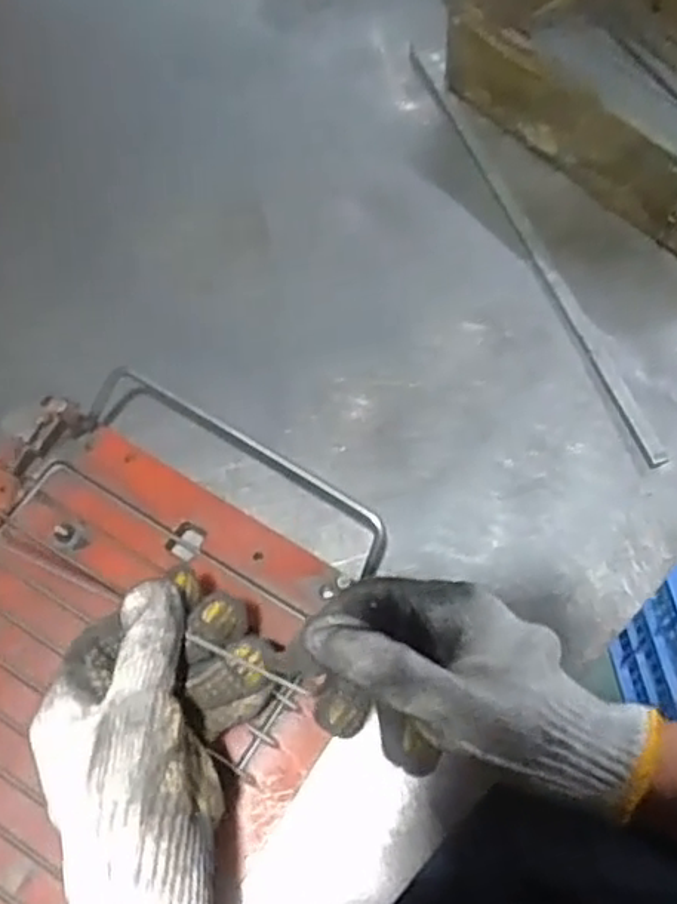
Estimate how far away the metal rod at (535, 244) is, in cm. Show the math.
Endpoints: (416, 49), (661, 468)
Physical size ≈ 31.5 cm
Apparent size = √((661 − 416)² + (468 − 49)²) = 485 px
Focal length ≈ 890 px
Depth = focal length × physical size / apparent size = 890 × 31.5 / 485 = 57.8 cm
